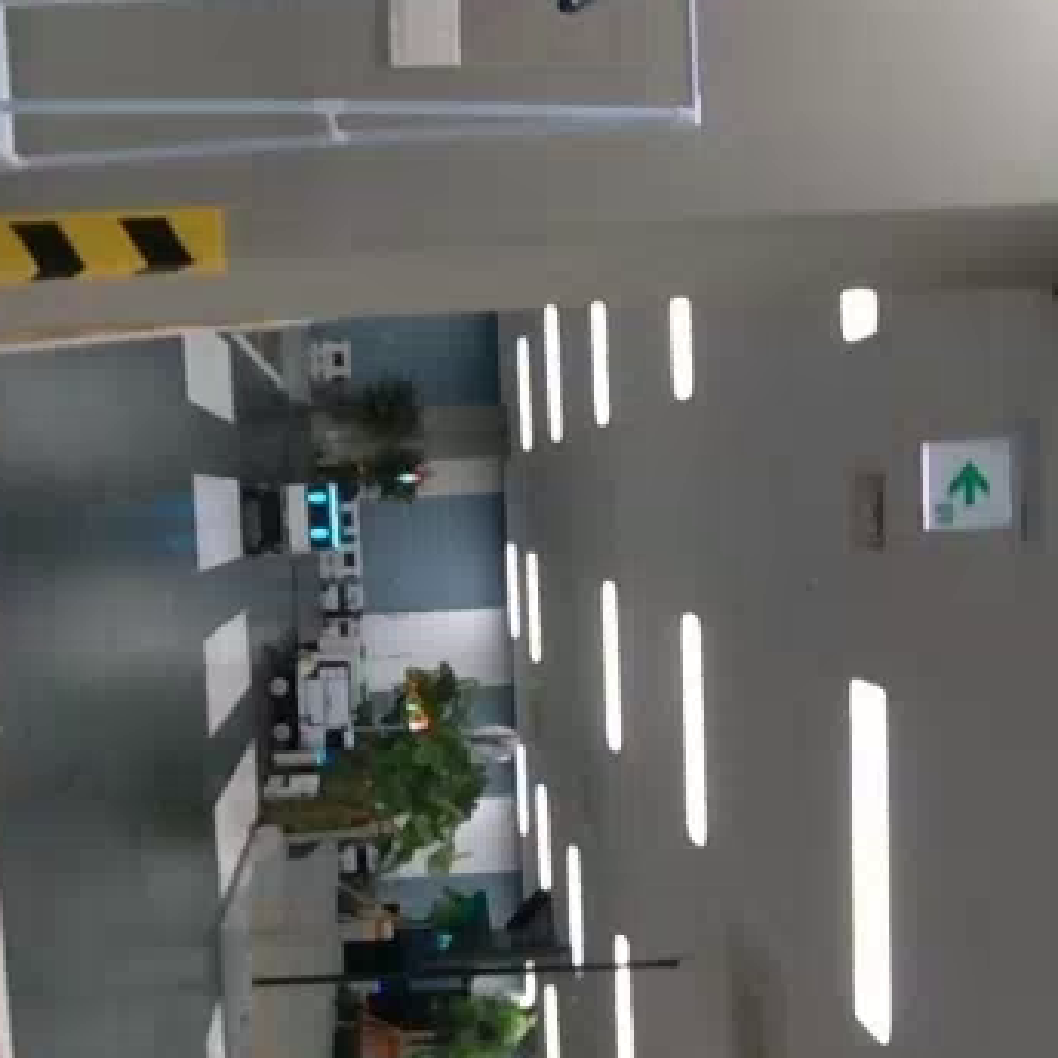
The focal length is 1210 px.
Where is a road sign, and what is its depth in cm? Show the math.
Location: (967, 475)
Endpoints: (967, 441), (971, 530)
Size in pixels = sqrt((971 - 967)^2 + (530 - 441)^2) = 89 px
Real size: about 22.4 cm
Depth = focal length * real size / size in pixels = 1210 * 22.4 / 89 = 304.5 cm
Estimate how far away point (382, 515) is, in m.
11.631
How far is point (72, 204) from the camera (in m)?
2.062
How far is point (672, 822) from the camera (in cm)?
733.3
